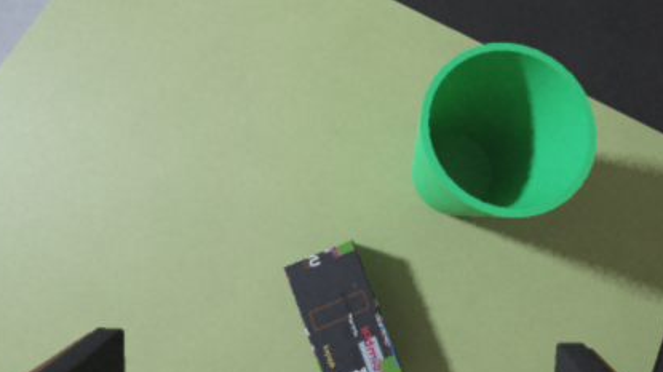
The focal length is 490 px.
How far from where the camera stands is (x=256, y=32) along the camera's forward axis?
0.907 ft

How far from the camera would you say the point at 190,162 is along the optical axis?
26.5cm

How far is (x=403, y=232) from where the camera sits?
0.256m

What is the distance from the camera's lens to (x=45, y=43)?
0.910 ft

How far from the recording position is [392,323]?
24.9 cm

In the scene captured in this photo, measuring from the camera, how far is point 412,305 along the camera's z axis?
250 mm

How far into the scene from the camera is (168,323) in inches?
9.93

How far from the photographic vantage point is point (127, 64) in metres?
0.275
